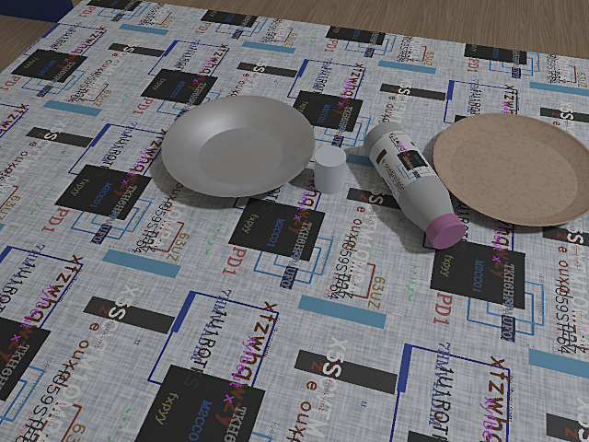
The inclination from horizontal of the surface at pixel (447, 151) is 29°.
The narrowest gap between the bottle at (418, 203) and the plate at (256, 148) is 4.7 cm.
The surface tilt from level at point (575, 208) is 30°.
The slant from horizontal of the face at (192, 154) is 28°.
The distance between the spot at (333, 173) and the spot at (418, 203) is 8.2 cm.
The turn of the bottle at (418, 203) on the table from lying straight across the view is 72°.
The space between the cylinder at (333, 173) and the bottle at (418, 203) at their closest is 2.8 cm.
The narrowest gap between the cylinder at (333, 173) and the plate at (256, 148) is 0.6 cm.
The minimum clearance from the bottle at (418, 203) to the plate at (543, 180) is 1.0 cm.
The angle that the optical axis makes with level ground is 49°.
